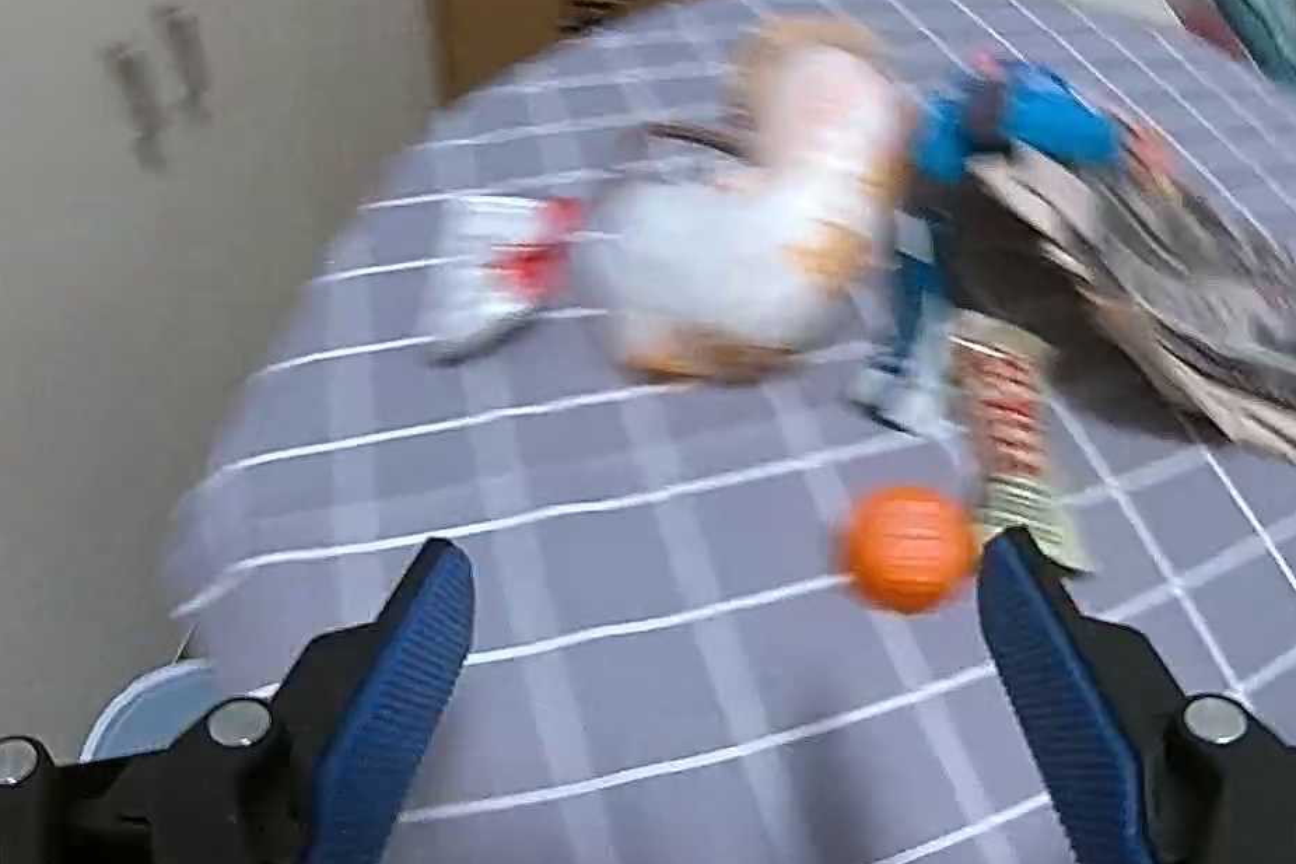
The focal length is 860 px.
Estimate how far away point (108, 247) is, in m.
0.592
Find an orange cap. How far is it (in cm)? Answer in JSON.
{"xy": [909, 549], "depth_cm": 18.8}
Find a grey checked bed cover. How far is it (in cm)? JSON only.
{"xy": [717, 791], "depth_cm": 15.7}
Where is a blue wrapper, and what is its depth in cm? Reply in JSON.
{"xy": [1011, 119], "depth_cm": 24.9}
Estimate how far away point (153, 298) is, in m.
0.664
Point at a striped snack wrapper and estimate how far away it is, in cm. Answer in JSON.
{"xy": [1011, 427], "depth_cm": 21.8}
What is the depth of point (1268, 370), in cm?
22.9
